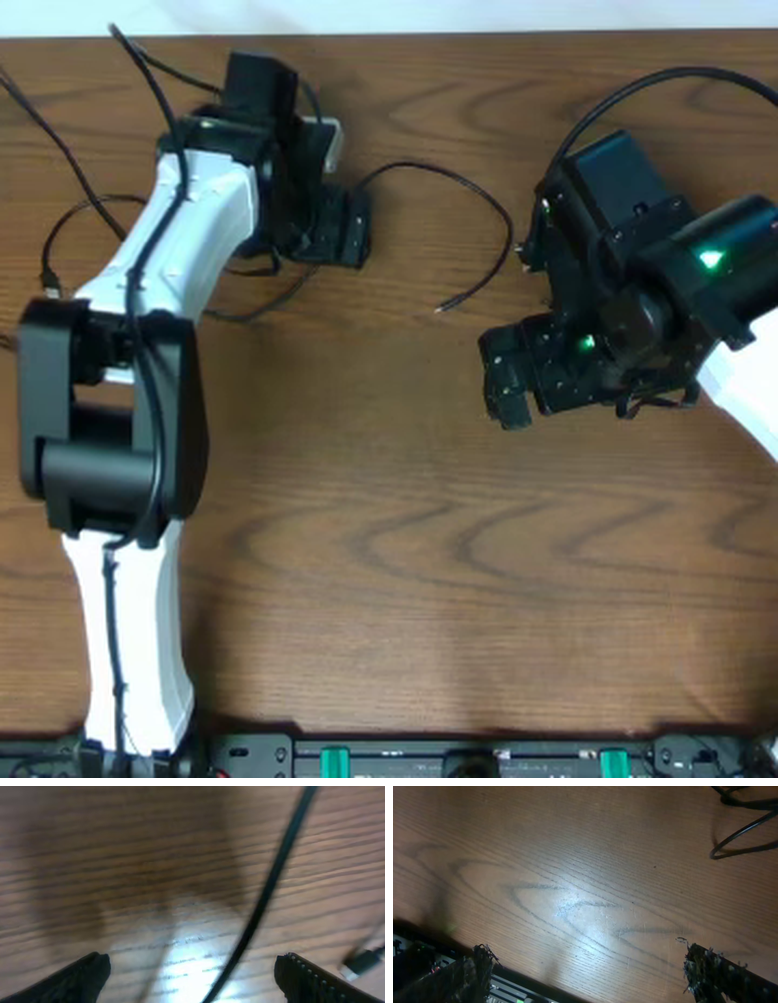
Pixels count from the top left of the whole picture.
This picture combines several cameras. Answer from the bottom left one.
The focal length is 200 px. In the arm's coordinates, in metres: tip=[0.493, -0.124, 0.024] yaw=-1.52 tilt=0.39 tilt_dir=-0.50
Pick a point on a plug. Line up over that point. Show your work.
Plug: pixel (361, 963)
Spot straight below the gripper: (183, 943)
Offset right in the image ≈ 0.138 m
Offset up in the image ≈ -0.024 m
Image right, in the arm's axes = (cos(yaw), sin(yaw)) = (cos(-1.52), sin(-1.52)) = (0.051, -0.999)
Image up, in the arm's axes = (-sin(yaw), cos(yaw)) = (0.999, 0.051)
Move = offset right · image right + offset up · image up = 0.138 · (0.051, -0.999) + (-0.024) · (0.999, 0.051) = (-0.017, -0.139) m
New position = tip + move = (0.493, -0.124) + (-0.017, -0.139) = (0.476, -0.263) m
Length of the move = √((-0.017)² + (-0.139)²) = 0.140 m
Already lined up (within 0.02 m)? 0.140 ≥ 0.02, so no
